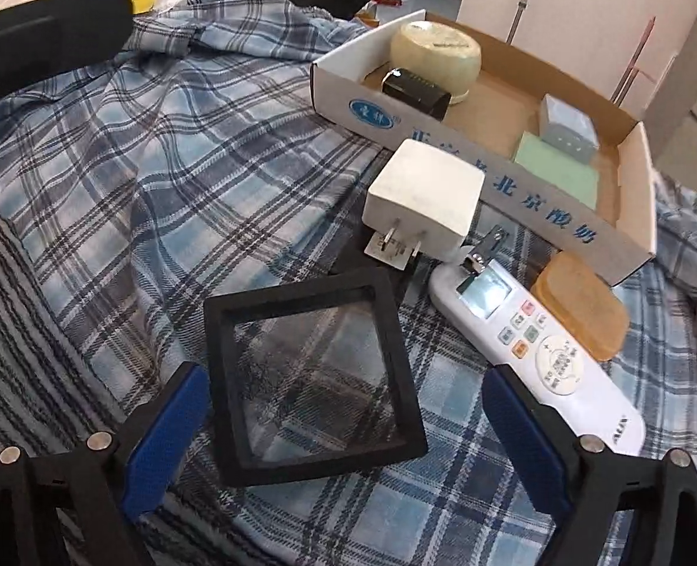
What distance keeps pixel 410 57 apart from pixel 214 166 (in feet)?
0.528

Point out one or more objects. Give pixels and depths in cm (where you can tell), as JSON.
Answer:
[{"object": "white charger", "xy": [426, 199], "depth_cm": 14.9}, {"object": "cardboard box", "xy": [467, 155]}, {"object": "remote", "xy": [538, 343], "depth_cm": 14.6}, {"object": "plaid-covered tabletop", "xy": [120, 179], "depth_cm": 18.5}]

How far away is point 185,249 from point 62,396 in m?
0.094

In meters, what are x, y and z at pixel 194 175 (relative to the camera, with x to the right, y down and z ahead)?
(-0.091, -0.063, 0.193)

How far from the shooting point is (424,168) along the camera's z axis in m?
0.159

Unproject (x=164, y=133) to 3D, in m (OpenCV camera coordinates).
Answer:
(-0.110, -0.089, 0.184)

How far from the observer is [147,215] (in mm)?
153

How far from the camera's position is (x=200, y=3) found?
309 mm

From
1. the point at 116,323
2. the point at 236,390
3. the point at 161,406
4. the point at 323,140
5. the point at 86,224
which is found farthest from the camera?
the point at 323,140

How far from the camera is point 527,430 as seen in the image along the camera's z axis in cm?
7.7

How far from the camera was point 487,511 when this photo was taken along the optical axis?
12.1 centimetres

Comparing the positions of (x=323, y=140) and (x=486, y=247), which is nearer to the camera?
(x=486, y=247)

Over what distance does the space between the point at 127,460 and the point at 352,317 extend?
0.376 ft

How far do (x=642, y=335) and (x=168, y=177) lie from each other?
0.305 m

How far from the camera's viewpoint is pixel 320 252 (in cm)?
17.6

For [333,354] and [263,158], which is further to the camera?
[263,158]

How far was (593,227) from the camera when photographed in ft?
0.552

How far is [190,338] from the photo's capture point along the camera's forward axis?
0.478ft
